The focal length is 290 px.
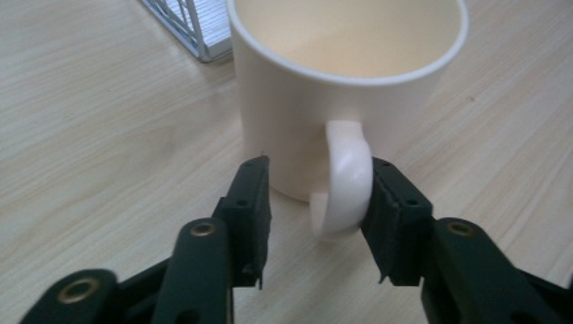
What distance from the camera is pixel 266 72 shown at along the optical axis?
88 mm

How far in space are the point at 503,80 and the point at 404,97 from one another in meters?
0.178

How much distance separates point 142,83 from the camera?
19.6cm

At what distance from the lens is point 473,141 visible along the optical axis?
0.184 m

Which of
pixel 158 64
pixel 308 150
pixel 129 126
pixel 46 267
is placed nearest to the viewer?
pixel 308 150

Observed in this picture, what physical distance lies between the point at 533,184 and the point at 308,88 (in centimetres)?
16.6

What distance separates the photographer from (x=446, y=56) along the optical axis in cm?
8.7

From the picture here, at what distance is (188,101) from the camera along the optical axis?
190 mm

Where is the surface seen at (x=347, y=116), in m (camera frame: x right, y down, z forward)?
(0.019, -0.014, 0.091)

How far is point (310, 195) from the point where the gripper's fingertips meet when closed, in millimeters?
29

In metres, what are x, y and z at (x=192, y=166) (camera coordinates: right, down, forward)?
(-0.054, 0.003, 0.167)

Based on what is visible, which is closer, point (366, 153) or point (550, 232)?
point (366, 153)

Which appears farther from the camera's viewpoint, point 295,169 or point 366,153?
point 295,169

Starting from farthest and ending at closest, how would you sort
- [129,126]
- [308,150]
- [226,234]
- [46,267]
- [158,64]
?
1. [158,64]
2. [129,126]
3. [46,267]
4. [308,150]
5. [226,234]

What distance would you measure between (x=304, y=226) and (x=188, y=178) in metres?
0.069

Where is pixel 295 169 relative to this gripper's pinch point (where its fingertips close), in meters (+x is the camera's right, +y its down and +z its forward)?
(-0.006, -0.004, 0.010)

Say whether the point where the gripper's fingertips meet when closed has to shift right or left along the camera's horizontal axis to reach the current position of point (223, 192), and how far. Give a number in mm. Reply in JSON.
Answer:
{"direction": "left", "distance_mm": 44}

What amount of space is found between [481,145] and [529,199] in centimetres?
3.9

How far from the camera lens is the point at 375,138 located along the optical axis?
0.299 feet

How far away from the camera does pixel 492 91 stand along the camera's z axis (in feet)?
0.676

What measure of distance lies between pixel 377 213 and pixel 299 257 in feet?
0.238

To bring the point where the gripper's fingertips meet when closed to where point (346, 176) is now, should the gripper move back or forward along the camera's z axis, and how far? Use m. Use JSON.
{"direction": "back", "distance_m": 0.032}

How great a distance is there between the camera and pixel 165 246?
145mm

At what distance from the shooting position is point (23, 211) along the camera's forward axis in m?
0.150

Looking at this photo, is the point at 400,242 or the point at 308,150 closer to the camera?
the point at 400,242

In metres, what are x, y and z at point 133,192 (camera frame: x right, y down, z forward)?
(-0.083, 0.016, 0.158)

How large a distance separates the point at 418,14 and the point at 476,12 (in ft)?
0.607
